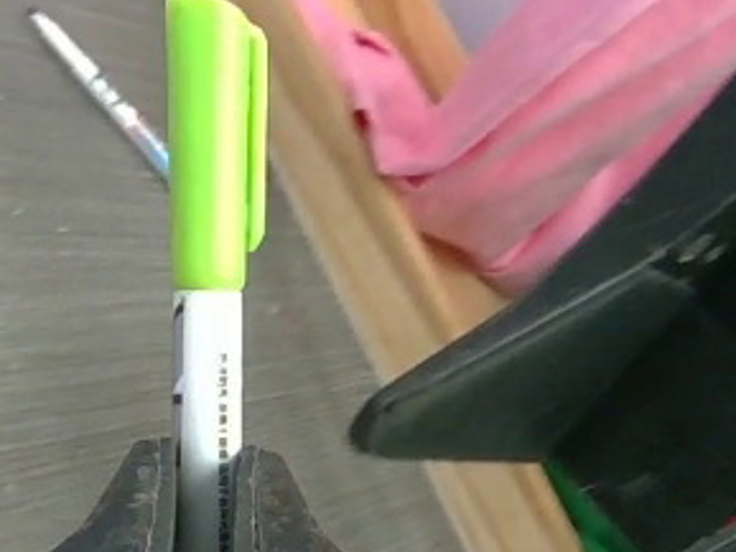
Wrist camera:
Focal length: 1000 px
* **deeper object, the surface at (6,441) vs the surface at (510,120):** the surface at (510,120)
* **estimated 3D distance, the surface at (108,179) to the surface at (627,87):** 26.7 cm
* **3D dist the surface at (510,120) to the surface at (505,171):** 6.6 cm
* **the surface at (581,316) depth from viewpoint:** 20.5 cm
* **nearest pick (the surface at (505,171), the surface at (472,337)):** the surface at (472,337)
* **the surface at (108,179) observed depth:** 44.2 cm
